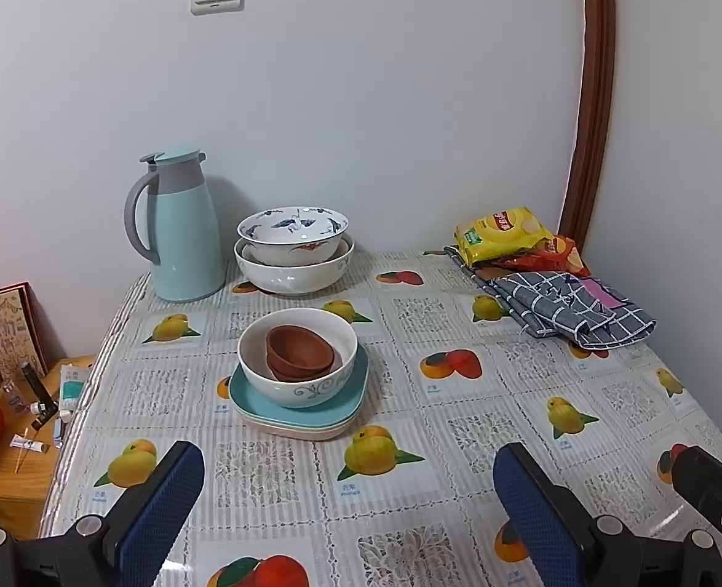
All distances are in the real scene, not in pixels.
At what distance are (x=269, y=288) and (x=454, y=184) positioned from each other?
444 millimetres

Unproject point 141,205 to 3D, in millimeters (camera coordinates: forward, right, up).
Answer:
(572, -380, 166)

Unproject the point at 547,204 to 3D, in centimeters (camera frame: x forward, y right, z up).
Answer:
(83.4, 45.5, 22.9)

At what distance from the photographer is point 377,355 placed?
1.568 feet

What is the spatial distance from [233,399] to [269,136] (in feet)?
1.555

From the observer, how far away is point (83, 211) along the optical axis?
573mm

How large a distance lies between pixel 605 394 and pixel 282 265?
506mm

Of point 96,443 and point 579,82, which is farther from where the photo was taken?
point 579,82

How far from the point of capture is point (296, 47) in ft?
1.815

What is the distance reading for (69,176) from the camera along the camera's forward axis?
533 millimetres

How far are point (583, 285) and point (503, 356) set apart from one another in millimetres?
285

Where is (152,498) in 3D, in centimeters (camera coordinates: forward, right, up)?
(7.2, -5.2, -4.9)

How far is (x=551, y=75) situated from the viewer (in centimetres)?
67.3

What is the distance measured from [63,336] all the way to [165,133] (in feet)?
1.669

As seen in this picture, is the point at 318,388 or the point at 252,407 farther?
the point at 252,407

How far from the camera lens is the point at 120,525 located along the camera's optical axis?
6.0 cm

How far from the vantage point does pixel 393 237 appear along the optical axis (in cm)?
78.0

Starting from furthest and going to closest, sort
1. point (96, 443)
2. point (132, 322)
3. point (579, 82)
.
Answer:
point (579, 82)
point (132, 322)
point (96, 443)

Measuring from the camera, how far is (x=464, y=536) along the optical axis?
268 millimetres

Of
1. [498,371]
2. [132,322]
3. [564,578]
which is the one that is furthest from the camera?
[132,322]

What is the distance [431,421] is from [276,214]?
0.459m

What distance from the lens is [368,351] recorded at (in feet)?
1.590
